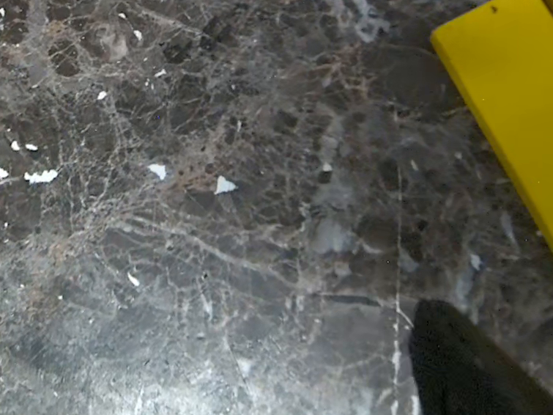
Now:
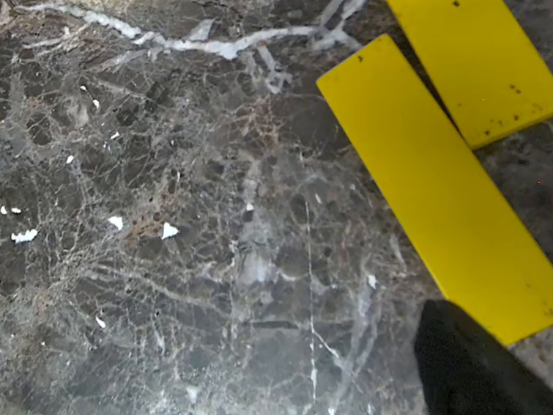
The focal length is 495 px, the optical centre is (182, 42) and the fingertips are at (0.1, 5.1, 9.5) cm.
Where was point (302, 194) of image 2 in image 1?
[394, 158]
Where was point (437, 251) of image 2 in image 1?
out of view
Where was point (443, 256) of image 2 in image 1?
out of view
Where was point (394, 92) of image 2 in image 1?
[536, 51]
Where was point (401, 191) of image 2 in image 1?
[538, 164]
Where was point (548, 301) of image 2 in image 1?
out of view
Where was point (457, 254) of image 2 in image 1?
out of view
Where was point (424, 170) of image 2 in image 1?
out of view
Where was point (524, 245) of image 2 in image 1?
out of view
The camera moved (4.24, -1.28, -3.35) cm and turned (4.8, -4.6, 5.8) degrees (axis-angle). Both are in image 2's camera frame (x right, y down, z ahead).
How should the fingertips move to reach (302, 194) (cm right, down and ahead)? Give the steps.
Same point in image 1: (394, 158)
Lens distortion: small
Without the rotation = (394, 158) rotated by (-4.8, 4.6, -5.8) degrees = (462, 183)
Parallax in x = 462 - 302 = 160 px
Pixels from centre = 462 - 182 = 280 px
Depth = (focal length × move right - pixels from centre × move ahead) / parallax = (495 × 4.24 - 280 × (-3.35)) / 160 = (2098.8 - (-938)) / 160 = 3036.8 / 160 = 19.0 cm
Right of the camera ≈ 4.6 cm
Down from the camera ≈ 5.4 cm
From the fingertips = (right, down, depth) - fingertips = (4.6, 5.4, 19.0) - (0.1, 5.1, 9.5) = (4.5, 0.3, 9.5) cm
Is that point where the fingertips would close? no
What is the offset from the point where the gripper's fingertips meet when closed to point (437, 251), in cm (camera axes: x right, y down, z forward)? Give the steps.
Same point in image 1: out of view, so can't triangulate
Depth ≈ 15.3 cm
Right of the camera ≈ 7.9 cm
Down from the camera ≈ 6.0 cm
From the fingertips = (right, down, depth) - fingertips = (7.9, 6.0, 15.3) - (0.1, 5.1, 9.5) = (7.8, 0.9, 5.8) cm
Is that point where the fingertips would close? no
